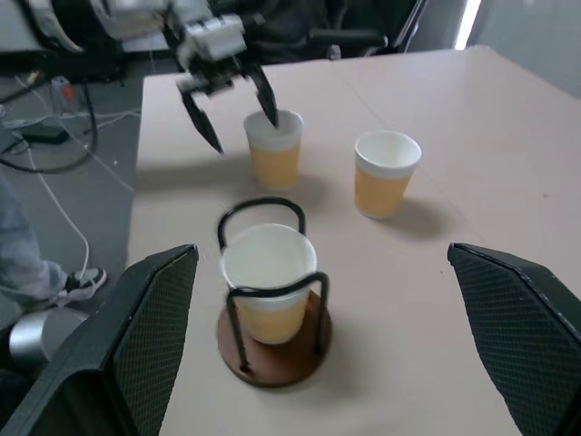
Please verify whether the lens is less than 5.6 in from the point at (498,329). Yes.
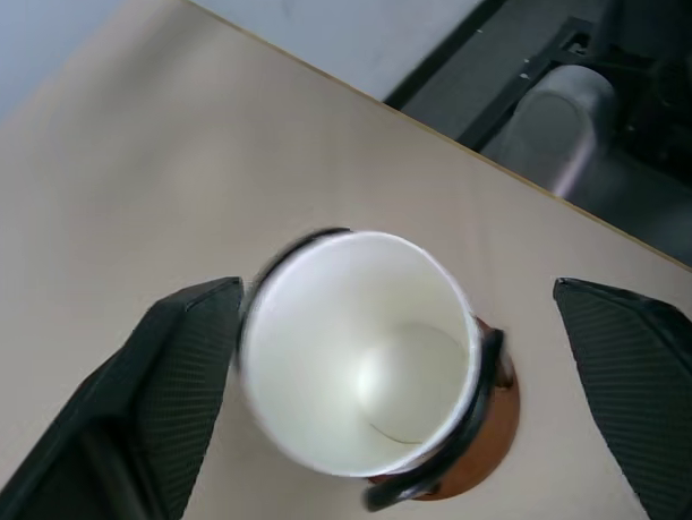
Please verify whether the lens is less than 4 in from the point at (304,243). No.
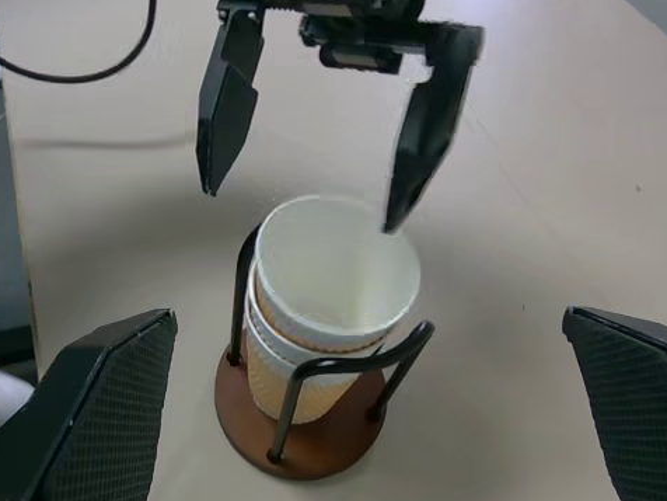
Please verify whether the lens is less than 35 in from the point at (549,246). Yes.
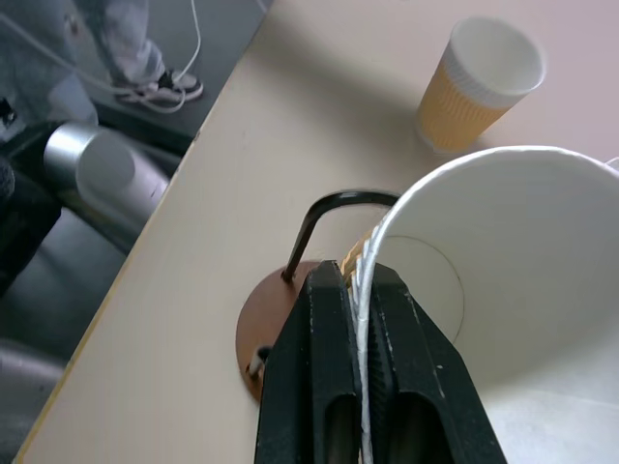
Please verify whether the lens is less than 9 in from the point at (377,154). No.
